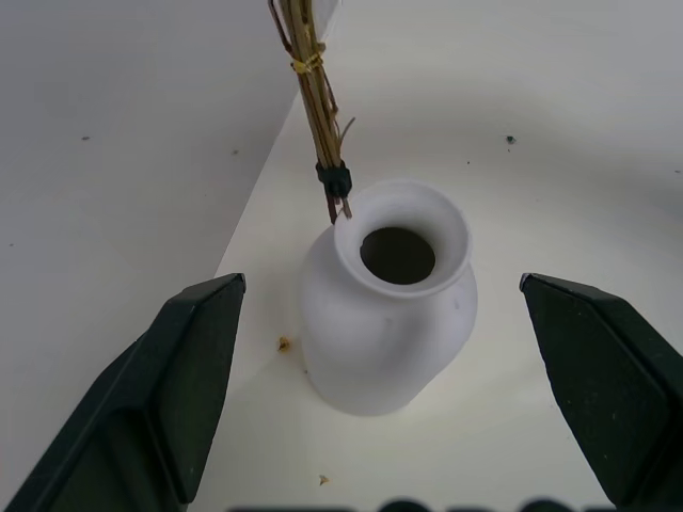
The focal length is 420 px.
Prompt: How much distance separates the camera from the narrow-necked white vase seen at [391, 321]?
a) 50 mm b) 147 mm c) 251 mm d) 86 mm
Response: b

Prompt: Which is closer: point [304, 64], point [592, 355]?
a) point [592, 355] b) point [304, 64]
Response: a

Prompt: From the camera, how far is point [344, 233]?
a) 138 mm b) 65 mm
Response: a

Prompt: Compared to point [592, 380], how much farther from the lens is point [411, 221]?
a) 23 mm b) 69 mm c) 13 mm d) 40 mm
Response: b

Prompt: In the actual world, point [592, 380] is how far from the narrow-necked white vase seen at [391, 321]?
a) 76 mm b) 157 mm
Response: a

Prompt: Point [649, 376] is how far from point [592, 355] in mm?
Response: 14 mm

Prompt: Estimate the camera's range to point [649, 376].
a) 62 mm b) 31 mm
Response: a

